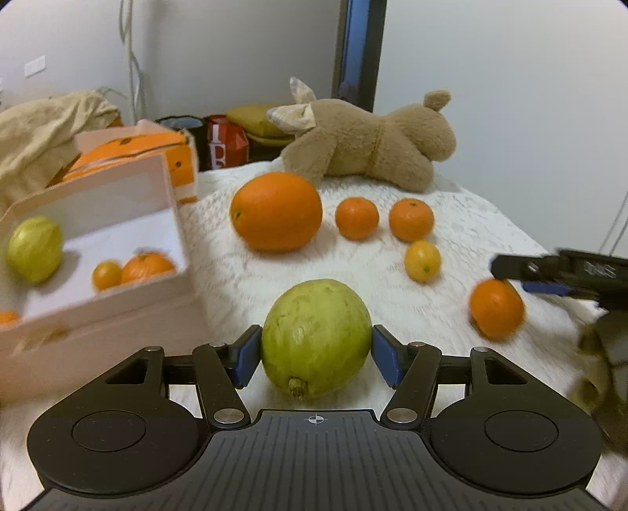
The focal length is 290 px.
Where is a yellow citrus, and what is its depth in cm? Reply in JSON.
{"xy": [422, 260], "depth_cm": 22.5}
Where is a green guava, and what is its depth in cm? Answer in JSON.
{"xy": [316, 339], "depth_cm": 11.2}
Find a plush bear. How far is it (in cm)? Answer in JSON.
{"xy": [373, 146], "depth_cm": 34.0}
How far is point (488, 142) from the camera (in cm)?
54.1
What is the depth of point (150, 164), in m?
0.244
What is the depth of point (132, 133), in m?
0.256
